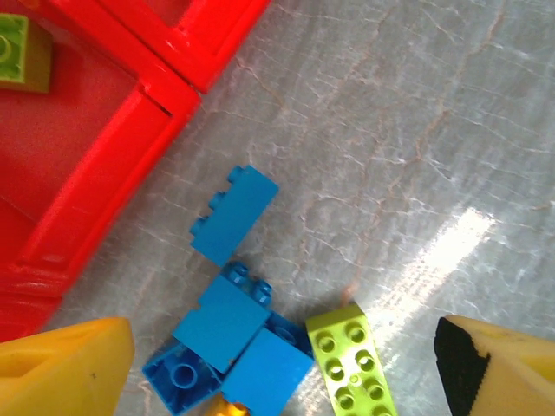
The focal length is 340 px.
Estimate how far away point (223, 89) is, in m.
0.190
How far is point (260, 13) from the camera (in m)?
0.162
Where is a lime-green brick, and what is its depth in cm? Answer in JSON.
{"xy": [351, 364], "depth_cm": 17.7}
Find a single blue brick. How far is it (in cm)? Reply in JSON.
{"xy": [234, 215], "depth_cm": 16.2}
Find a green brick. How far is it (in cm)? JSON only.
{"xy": [17, 52], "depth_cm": 16.7}
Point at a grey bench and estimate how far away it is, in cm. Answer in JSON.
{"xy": [416, 130], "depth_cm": 19.1}
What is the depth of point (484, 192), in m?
0.192
